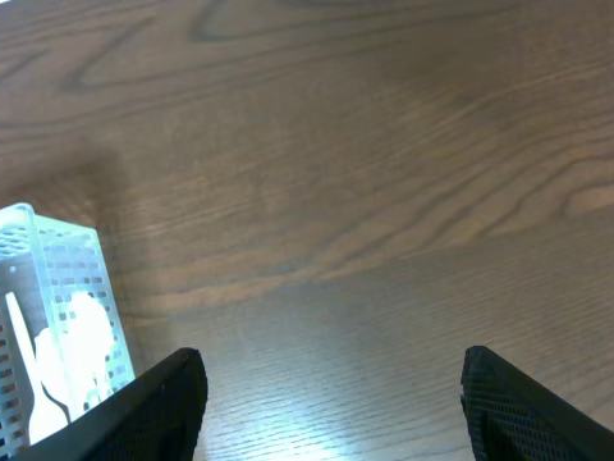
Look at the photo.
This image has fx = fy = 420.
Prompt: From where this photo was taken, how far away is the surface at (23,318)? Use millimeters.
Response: 402 mm

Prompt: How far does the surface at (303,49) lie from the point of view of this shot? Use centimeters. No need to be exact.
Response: 39 cm

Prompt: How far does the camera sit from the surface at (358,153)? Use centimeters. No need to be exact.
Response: 37 cm

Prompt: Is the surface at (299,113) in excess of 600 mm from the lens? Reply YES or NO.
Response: NO

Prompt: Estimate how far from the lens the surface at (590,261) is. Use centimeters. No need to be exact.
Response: 34 cm

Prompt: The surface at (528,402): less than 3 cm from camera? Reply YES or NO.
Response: NO

